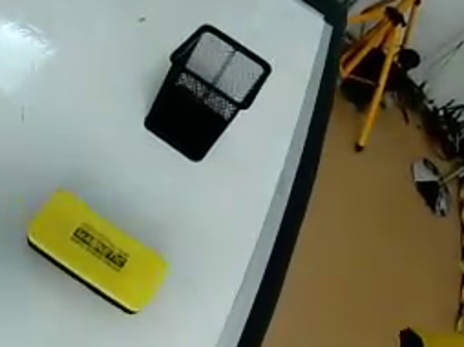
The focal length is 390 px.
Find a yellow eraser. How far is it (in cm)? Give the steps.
Pixel: (77, 240)
Edge pixels: (40, 212), (156, 293)
Span in the image = sqrt((156 - 40)^2 + (293 - 212)^2) = 141 px
Actual span: about 10.8 cm
Depth = focal length * actual span / span in the image = 390 * 10.8 / 141 = 29.9 cm
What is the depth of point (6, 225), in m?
0.29
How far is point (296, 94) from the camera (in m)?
0.51
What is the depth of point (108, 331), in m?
0.28
